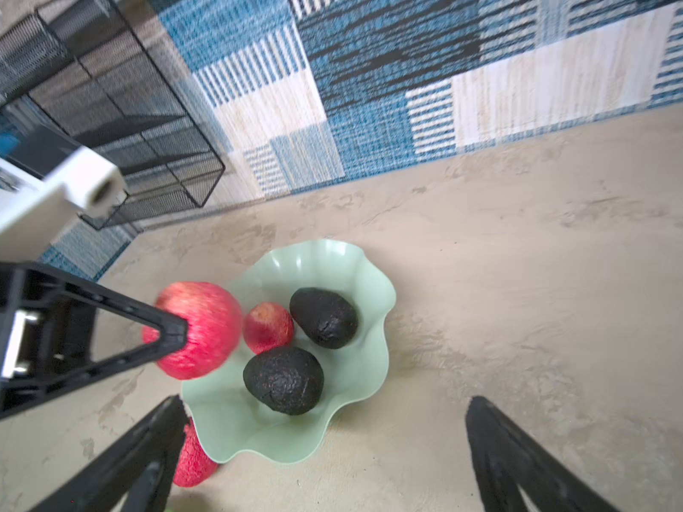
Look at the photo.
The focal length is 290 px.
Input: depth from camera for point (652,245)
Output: approx. 289 mm
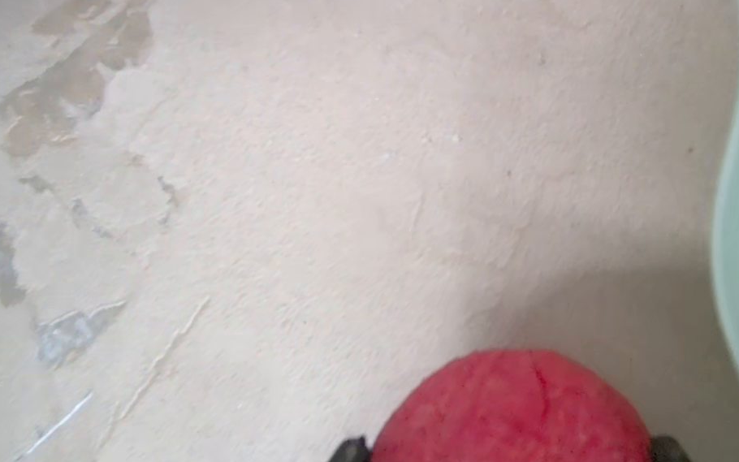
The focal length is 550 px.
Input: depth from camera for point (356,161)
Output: approx. 152 mm
